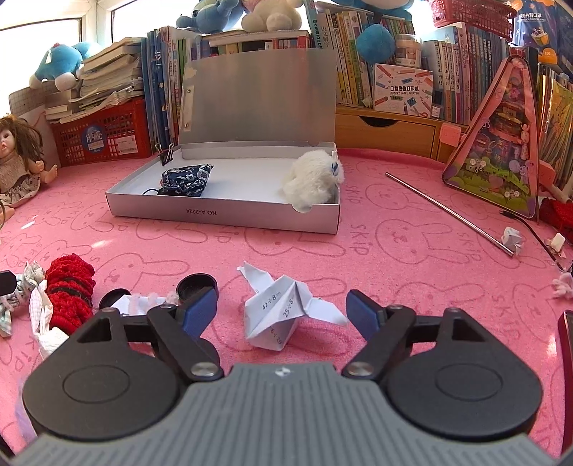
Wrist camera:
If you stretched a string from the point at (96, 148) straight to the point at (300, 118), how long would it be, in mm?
533 mm
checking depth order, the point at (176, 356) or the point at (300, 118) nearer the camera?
the point at (176, 356)
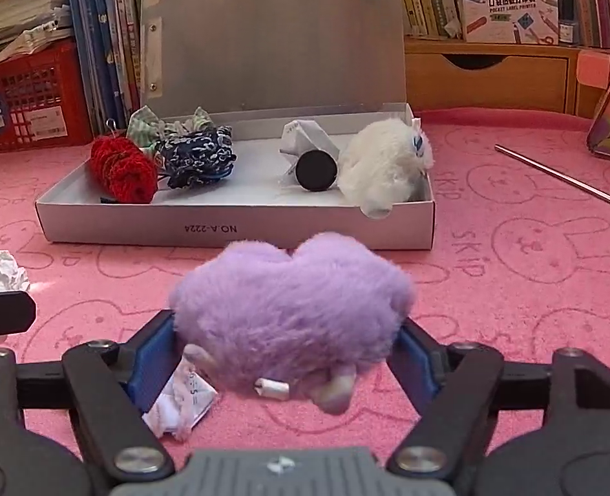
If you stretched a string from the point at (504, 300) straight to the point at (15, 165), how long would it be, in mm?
589 mm
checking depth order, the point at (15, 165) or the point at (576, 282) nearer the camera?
the point at (576, 282)
